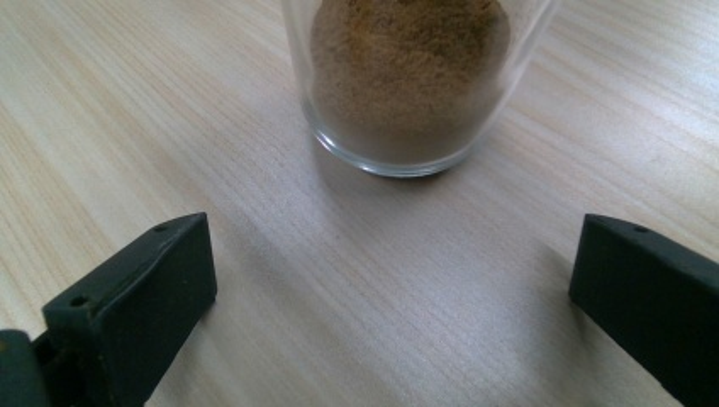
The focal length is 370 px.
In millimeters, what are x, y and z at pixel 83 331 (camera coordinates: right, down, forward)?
(-41, 19, 55)

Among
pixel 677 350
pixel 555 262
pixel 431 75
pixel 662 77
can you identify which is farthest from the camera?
pixel 662 77

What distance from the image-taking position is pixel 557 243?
0.458 feet

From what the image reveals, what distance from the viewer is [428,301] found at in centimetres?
13.0

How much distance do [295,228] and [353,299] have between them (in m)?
0.035

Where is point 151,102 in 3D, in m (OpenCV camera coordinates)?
(-0.097, -0.047, 0.171)

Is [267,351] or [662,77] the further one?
[662,77]

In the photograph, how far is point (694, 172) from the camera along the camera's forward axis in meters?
0.155

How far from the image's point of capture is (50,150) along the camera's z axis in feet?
0.520

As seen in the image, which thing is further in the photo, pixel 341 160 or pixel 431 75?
pixel 341 160

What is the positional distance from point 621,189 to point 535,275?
0.187ft

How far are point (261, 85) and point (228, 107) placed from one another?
20 mm

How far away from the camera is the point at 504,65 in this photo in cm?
10.3

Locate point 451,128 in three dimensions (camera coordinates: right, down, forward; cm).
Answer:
(3.1, -2.5, 12.1)

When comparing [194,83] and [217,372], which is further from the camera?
[194,83]

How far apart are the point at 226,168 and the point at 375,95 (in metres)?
0.077

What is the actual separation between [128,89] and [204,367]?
0.136 meters

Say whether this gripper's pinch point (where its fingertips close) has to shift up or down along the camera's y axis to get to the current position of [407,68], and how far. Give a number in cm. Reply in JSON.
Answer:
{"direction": "up", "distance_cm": 4.3}

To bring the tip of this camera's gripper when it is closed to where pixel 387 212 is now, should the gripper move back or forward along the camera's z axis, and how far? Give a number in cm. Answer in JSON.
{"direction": "forward", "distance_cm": 3.3}

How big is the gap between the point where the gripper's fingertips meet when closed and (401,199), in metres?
0.038

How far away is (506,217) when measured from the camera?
14.5 cm

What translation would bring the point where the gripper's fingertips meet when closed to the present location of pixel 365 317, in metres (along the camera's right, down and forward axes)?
(-0.007, 0.033, 0.014)

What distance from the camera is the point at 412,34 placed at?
0.090m

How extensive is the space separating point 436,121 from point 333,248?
0.059m

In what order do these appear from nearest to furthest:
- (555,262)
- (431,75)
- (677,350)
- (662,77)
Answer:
(677,350), (431,75), (555,262), (662,77)

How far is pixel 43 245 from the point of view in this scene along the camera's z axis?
138 millimetres

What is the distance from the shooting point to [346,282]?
5.22 inches
